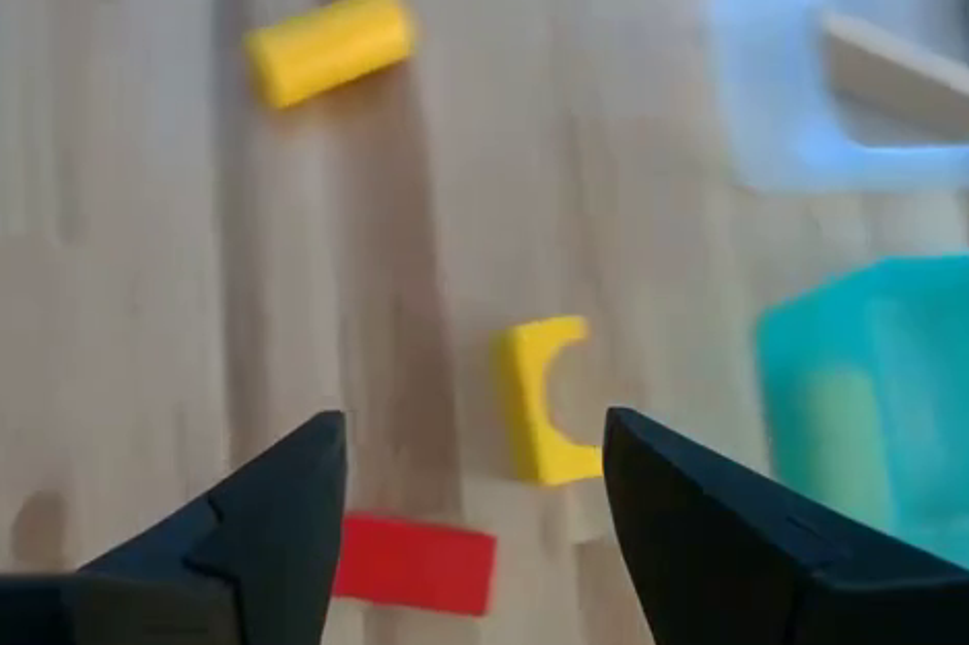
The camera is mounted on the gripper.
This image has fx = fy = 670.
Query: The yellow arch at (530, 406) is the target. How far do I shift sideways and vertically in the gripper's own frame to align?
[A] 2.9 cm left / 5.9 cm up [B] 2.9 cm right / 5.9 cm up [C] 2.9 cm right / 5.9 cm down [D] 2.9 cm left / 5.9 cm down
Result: C
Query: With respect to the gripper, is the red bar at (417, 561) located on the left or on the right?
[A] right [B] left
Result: B
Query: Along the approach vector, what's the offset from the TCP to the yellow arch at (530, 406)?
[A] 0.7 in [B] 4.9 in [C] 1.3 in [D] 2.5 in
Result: B
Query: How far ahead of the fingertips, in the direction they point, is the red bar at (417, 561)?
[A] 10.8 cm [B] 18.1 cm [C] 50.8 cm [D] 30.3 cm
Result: A
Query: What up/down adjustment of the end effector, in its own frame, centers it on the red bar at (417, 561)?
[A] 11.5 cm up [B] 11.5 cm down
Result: B
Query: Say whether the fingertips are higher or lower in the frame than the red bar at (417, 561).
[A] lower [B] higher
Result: B
